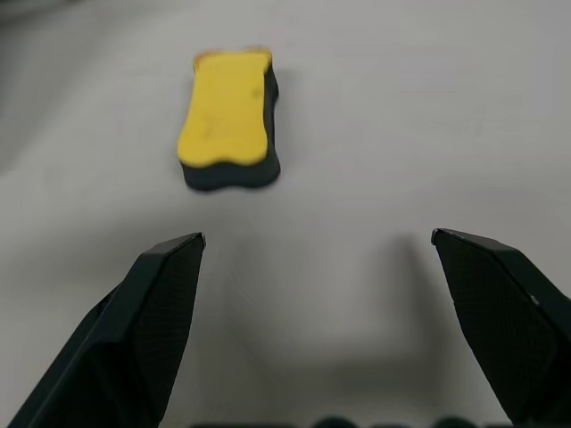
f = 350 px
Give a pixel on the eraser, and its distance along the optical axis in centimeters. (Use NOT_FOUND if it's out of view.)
column 228, row 117, 14 centimetres
